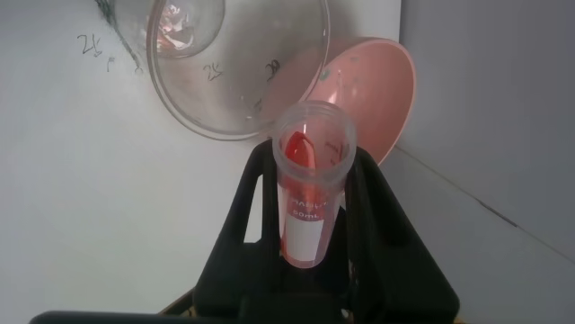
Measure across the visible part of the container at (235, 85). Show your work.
True span ≈ 11.5 cm
Opposite edges: (150, 70), (319, 70)
Span in the image = 319 − 150 = 169 px
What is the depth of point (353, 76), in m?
0.282
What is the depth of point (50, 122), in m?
0.181
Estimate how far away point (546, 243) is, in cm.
31.5
